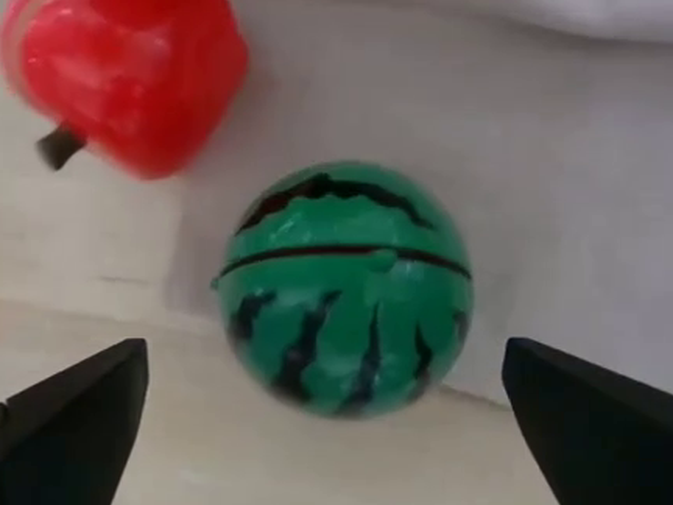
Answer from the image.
Q1. In a left-to-right mirrored copy of this picture, which half holds the red apple: left or right?
[A] right [B] left
A1. A

Q2. If the red apple and the green striped watermelon ball were accidentally swapped, on which side of the green striped watermelon ball would the red apple then be, left or right?
[A] right [B] left
A2. A

